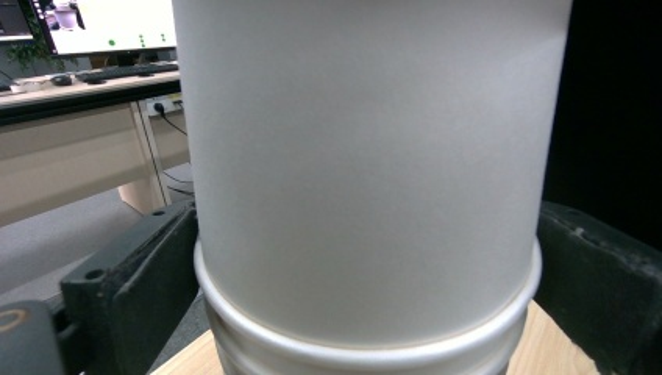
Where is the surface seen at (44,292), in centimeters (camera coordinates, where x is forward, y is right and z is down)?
(132.6, -113.1, 41.4)

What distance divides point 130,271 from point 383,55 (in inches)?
2.37

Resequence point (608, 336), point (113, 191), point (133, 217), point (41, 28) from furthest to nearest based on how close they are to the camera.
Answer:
point (113, 191) → point (133, 217) → point (41, 28) → point (608, 336)

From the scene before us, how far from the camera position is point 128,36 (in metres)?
1.638

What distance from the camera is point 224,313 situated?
0.059 metres

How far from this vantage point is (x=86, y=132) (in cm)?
129.8

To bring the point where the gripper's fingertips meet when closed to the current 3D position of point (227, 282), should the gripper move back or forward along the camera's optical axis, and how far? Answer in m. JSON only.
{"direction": "back", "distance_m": 0.055}

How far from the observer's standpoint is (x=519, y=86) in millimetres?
43

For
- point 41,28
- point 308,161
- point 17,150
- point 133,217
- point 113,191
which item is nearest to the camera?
point 308,161

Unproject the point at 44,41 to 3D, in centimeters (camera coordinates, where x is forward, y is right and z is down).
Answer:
(147.4, -125.6, -64.2)

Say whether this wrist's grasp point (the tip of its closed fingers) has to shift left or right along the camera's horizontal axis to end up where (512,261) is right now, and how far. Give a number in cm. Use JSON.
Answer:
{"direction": "right", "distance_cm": 2.0}

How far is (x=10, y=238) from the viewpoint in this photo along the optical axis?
1672 millimetres

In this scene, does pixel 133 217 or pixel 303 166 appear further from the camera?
pixel 133 217

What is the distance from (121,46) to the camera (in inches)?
64.12

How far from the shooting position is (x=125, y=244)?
0.070 m

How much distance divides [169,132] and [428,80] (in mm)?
1636

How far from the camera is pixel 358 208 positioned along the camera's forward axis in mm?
44

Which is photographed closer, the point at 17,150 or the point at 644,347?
the point at 644,347

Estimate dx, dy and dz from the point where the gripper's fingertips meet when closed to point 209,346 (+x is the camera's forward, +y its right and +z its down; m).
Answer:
(0.265, -0.146, 0.170)

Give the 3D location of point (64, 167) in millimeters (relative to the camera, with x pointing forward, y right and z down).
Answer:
(1278, -1013, -76)

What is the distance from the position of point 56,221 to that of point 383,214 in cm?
229.5

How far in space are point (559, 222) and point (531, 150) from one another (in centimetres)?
3.7

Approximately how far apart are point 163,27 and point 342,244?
2.060 m

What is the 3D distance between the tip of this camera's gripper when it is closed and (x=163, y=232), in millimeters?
61

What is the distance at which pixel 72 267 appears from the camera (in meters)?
1.461

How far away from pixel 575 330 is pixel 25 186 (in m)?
1.609

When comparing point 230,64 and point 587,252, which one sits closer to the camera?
point 230,64
